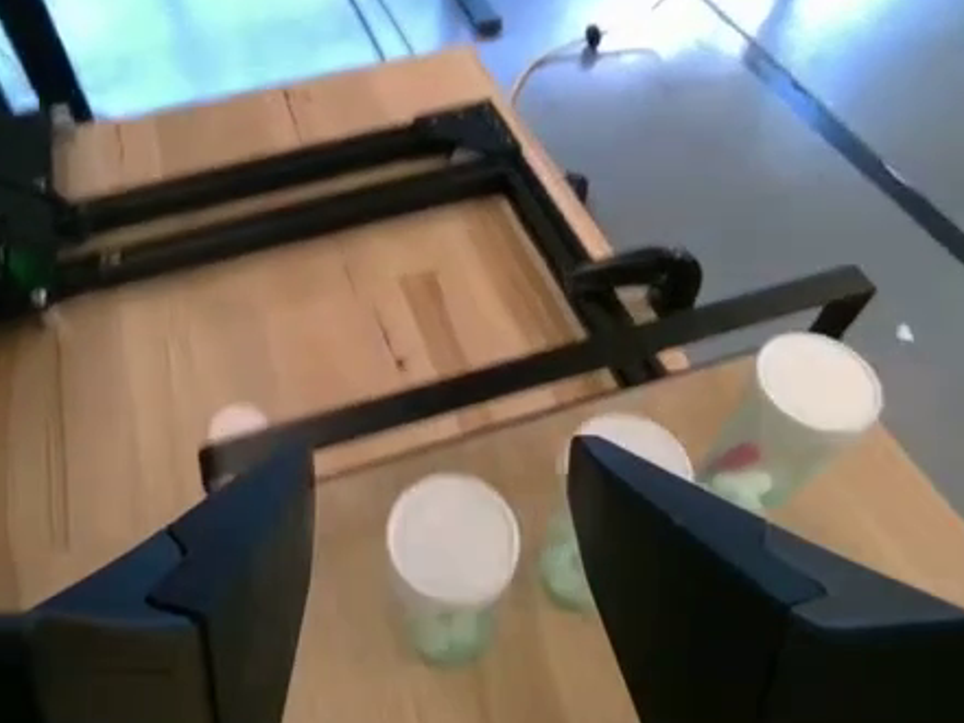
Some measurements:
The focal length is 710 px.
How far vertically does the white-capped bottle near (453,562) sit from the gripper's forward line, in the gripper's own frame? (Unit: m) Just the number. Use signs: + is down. +0.032
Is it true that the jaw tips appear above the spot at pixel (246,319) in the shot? no
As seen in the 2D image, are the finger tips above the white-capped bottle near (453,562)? yes
